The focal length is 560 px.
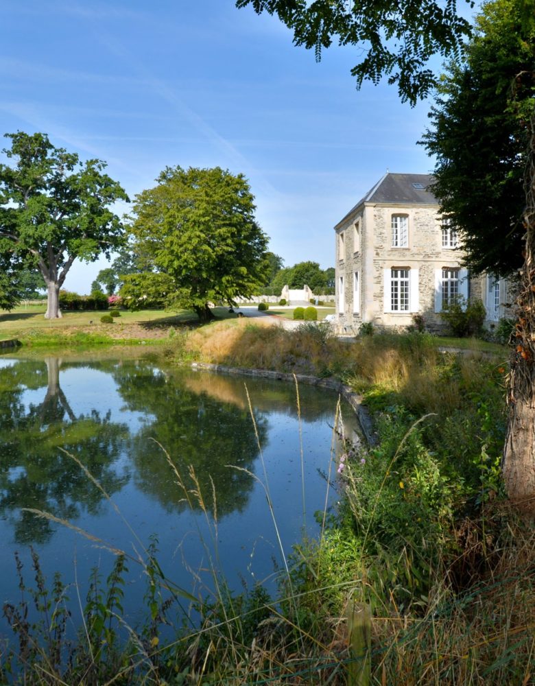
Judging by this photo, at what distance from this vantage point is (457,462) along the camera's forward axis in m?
4.13

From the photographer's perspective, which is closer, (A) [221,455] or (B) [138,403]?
(A) [221,455]

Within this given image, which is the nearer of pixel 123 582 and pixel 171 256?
pixel 123 582

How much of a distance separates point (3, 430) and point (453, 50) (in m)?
7.59

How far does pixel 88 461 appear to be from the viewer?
6.58 meters

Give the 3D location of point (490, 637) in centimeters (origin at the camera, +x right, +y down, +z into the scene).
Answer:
(82, 108, 206)

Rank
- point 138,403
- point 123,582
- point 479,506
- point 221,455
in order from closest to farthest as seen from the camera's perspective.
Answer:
point 123,582 → point 479,506 → point 221,455 → point 138,403

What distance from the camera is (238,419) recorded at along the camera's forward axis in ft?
29.1

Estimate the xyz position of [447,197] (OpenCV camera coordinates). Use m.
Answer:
(3.51, -2.83, 10.97)

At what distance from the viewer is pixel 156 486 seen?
18.7 feet

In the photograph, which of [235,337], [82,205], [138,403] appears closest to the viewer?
[138,403]

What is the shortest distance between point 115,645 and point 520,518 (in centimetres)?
226

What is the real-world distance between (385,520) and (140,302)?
1014 inches

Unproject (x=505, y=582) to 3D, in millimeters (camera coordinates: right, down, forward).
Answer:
(1061, 1067, 2508)

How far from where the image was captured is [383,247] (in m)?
21.4

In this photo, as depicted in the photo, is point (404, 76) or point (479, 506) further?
point (404, 76)

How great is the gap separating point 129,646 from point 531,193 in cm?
317

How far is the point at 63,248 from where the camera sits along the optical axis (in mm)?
32156

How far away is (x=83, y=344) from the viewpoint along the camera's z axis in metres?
24.1

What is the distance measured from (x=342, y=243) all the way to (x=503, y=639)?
24.5 m

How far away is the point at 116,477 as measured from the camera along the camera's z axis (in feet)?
19.6

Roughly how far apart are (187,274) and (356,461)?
23237mm

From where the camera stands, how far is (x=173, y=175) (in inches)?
1110
